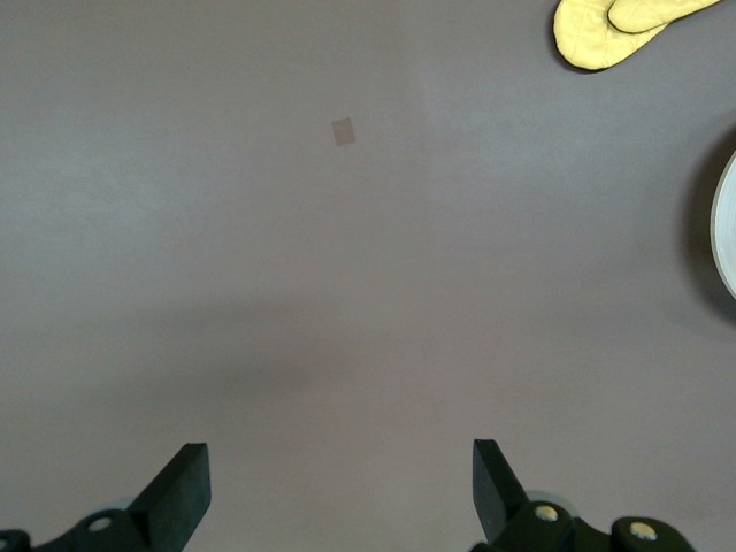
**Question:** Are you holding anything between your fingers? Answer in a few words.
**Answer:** No, nothing is held.

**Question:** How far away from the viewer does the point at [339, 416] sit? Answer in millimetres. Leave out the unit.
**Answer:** 598

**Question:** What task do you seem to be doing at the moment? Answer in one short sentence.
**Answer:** I can't tell which task it is, but my empty gripper is over a plain surface with a few items near its edge.

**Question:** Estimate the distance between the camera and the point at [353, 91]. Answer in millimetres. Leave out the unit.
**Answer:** 536

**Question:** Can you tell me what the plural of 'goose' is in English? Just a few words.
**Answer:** It's 'geese'.

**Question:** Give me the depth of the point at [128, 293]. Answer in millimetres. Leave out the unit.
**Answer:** 577

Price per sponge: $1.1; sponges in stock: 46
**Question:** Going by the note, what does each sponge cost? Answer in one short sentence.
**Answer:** Each sponge costs $1.1.

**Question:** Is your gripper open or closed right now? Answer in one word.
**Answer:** Open

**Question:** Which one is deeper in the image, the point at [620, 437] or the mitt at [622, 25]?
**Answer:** point at [620, 437]

